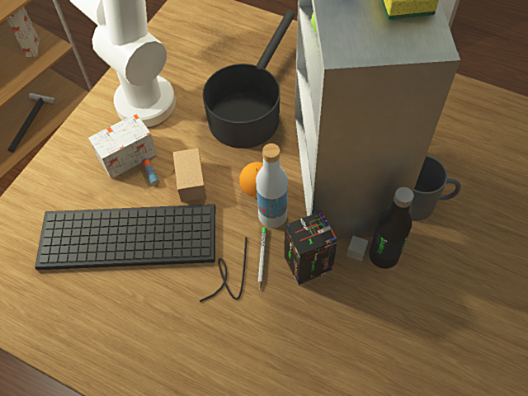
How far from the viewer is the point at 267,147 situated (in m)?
1.043

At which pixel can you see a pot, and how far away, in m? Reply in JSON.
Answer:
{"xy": [246, 98], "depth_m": 1.398}

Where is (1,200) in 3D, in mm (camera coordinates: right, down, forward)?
(-566, 4, 1273)

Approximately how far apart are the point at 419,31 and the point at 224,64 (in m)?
0.729

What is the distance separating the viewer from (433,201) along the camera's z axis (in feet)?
3.824

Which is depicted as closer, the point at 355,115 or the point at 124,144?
the point at 355,115

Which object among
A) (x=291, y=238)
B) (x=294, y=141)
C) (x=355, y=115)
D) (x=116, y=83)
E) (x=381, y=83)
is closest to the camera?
(x=381, y=83)

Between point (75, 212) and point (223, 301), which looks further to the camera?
point (75, 212)

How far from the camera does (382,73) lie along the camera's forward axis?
0.791m

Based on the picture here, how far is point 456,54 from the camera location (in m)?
0.785

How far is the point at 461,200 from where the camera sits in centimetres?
124.3

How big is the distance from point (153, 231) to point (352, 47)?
599 mm

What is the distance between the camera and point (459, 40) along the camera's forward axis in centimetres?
257.2

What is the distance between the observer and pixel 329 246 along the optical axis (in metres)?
1.059

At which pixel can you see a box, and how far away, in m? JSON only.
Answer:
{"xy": [309, 247], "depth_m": 1.045}

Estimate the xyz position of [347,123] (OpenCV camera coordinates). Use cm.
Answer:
(12.5, -11.1, 87.9)

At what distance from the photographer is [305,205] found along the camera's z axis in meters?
1.239

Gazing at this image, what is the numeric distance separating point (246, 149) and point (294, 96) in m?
0.191

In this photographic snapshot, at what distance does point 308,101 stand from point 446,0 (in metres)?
1.383
